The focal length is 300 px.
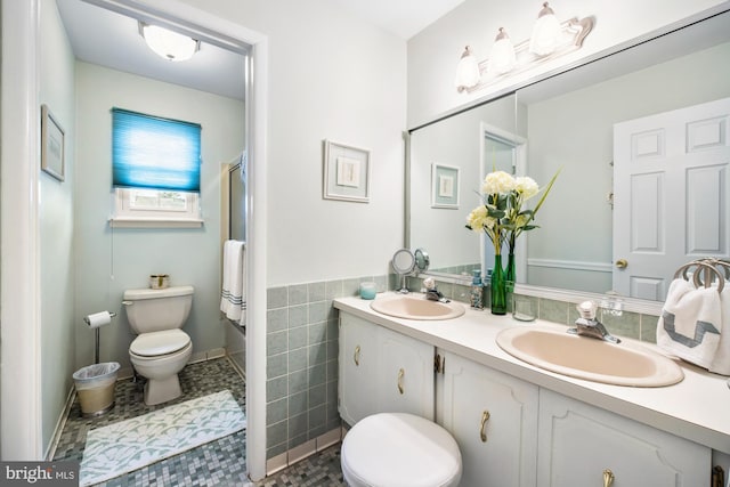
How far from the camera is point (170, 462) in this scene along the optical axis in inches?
62.6

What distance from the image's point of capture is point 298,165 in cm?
157

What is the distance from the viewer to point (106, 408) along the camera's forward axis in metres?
2.01

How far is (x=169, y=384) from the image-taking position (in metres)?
2.15

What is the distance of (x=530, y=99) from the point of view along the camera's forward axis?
1.43 m

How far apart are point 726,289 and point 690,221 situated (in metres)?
0.29

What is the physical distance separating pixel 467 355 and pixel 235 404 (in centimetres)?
184

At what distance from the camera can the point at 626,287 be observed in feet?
3.79

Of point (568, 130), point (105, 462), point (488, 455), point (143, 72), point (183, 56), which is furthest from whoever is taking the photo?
point (143, 72)

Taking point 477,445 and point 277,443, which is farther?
point 277,443

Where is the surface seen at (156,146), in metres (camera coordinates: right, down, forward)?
(-1.75, -0.81, 2.52)

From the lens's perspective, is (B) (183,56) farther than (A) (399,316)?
Yes

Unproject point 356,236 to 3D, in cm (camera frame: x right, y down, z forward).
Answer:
(-5, -4, 181)

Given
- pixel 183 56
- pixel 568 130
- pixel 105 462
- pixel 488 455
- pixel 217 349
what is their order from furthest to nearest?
pixel 217 349
pixel 183 56
pixel 105 462
pixel 568 130
pixel 488 455

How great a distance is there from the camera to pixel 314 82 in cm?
161

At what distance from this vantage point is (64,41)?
1.89 meters

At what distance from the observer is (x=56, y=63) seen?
1.70m

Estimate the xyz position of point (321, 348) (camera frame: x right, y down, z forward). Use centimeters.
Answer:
(-25, 59, 168)

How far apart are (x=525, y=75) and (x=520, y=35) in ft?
0.64

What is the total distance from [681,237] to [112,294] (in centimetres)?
342

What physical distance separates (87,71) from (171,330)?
6.85ft

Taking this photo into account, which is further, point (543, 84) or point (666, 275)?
point (543, 84)

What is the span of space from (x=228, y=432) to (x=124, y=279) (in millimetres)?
1532
